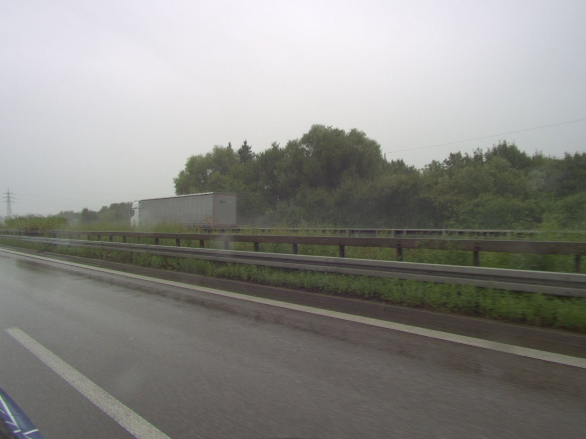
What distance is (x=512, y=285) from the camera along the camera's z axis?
5396mm

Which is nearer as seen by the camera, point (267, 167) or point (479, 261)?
point (479, 261)

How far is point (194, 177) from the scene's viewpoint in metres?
62.3

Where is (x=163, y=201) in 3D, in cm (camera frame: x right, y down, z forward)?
(-1316, -183, 3707)

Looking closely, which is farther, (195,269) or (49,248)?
(49,248)

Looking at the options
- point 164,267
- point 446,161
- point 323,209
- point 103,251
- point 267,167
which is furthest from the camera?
point 446,161

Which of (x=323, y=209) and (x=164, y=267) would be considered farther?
(x=323, y=209)

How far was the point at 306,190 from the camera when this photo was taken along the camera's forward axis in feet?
147

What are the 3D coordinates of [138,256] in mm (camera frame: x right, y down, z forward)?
(-5477, 1292, 12973)

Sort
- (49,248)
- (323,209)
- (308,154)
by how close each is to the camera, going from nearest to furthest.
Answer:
1. (49,248)
2. (323,209)
3. (308,154)

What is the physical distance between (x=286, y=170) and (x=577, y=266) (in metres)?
45.9

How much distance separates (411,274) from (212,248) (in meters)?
5.91

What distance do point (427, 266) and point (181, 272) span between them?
7.59m

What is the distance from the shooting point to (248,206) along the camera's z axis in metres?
31.8

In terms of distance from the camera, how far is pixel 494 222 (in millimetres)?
26272

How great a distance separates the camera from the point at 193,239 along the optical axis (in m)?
11.1

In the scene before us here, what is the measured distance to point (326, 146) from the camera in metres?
46.3

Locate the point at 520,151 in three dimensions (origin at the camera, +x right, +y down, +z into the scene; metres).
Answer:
(30.65, -8.93, 49.47)

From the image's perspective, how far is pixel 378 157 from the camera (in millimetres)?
51763

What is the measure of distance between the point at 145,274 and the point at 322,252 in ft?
22.4

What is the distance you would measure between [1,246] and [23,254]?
1004cm

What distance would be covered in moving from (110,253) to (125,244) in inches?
59.0

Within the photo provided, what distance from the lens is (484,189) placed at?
34.3 m
